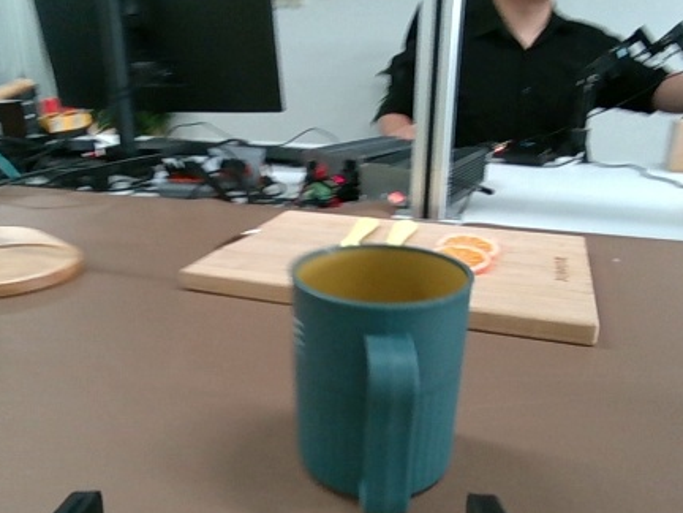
The distance between the lens and the surface at (x=136, y=393) is 0.354 meters.
Seen from the camera, of the surface at (x=634, y=445) and the surface at (x=334, y=401) the further one is the surface at (x=634, y=445).
The distance between the lens and the surface at (x=97, y=197) is 0.880 meters.
